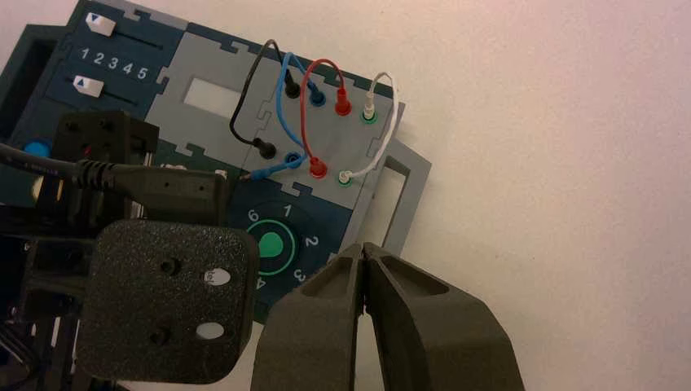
In this picture, how far from the camera is the knob at (x=271, y=241) in centimeters? 25.7cm.
Who is nearer to the camera, the spot at (x=432, y=259) or the spot at (x=143, y=88)? The spot at (x=143, y=88).
What's farther from the viewpoint: the spot at (x=305, y=235) or the spot at (x=681, y=138)? The spot at (x=681, y=138).
